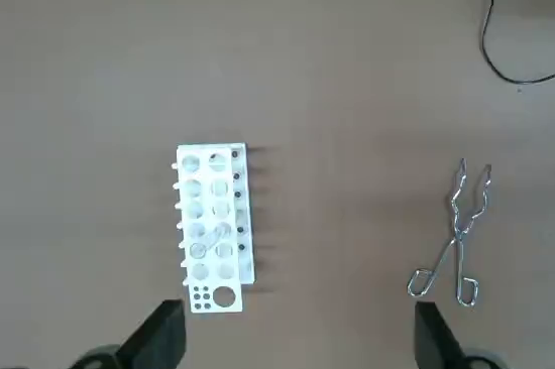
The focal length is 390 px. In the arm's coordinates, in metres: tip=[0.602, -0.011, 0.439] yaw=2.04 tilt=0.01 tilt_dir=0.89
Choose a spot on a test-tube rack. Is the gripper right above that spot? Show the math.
Test-tube rack: at (213, 227)
Spot straight below the gripper: (321, 174)
Error right in the picture ≈ -0.140 m
Error up in the picture ≈ -0.057 m
Picture right, in the arm's axes = (cos(yaw), sin(yaw)) = (cos(2.04), sin(2.04)) = (-0.452, 0.892)
Picture up, in the arm's axes = (-sin(yaw), cos(yaw)) = (-0.892, -0.452)
Move = error right × picture right + error up × picture up = -0.140 × (-0.452, 0.892) + (-0.057) × (-0.892, -0.452) = (0.114, -0.099) m
New position = tip + move = (0.602, -0.011) + (0.114, -0.099) = (0.716, -0.110) m
Length of the move = √(0.114² + (-0.099)²) = 0.151 m
Lined up (within 0.02 m)? 0.151 ≥ 0.02, so no
